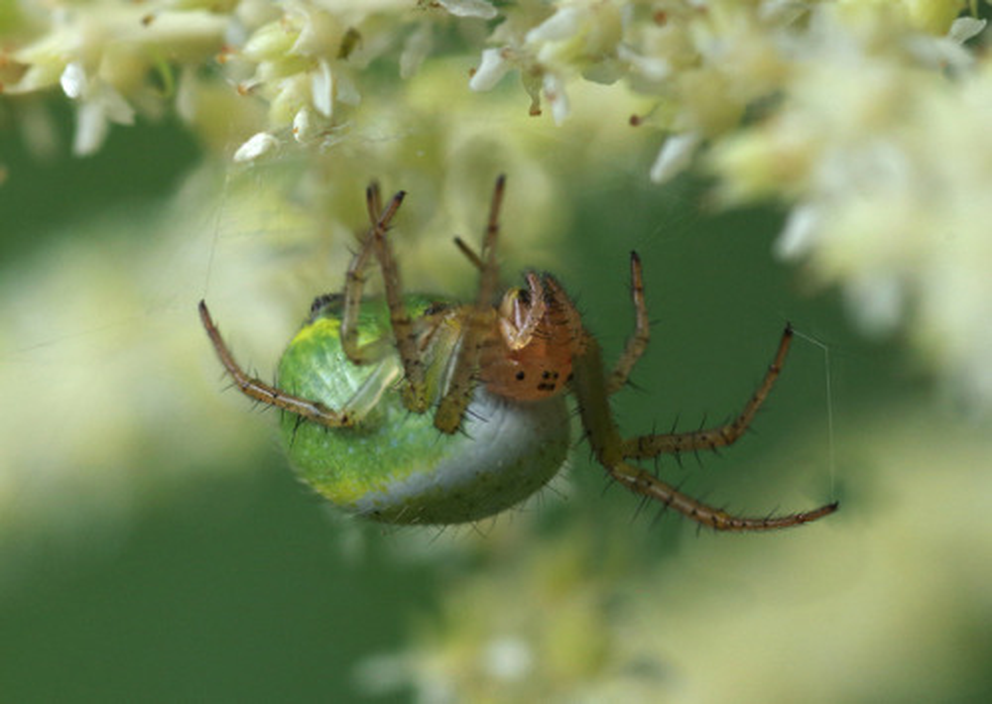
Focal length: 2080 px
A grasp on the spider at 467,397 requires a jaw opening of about 0.007 metres.
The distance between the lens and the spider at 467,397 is 0.040 metres.
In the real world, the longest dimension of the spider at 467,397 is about 0.013 metres.
